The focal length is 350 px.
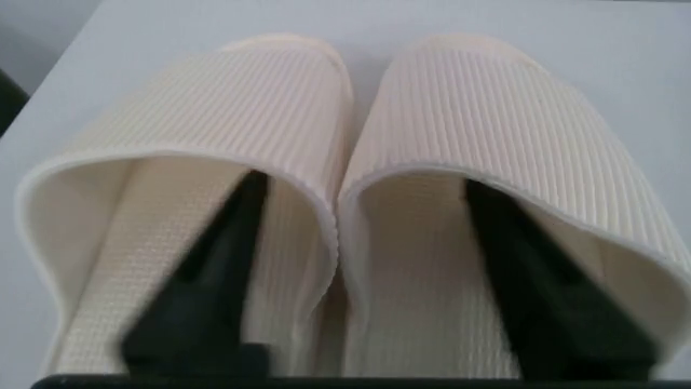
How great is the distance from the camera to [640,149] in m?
0.176

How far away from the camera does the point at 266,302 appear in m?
0.132

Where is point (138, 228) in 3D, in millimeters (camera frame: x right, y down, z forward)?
(-81, 15, 141)

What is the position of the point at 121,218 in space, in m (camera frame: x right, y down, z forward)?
(-0.088, 0.011, 0.141)

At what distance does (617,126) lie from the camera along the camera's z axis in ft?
0.598

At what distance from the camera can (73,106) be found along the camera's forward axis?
20.0cm

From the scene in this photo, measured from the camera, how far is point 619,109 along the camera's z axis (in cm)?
18.8

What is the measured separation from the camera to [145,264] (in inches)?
5.38

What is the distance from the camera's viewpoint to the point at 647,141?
0.179 metres

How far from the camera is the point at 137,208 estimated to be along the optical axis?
0.144 m

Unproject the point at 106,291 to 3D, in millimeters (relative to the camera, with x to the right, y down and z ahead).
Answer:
(-85, 36, 127)

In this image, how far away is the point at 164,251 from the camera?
14.0 cm
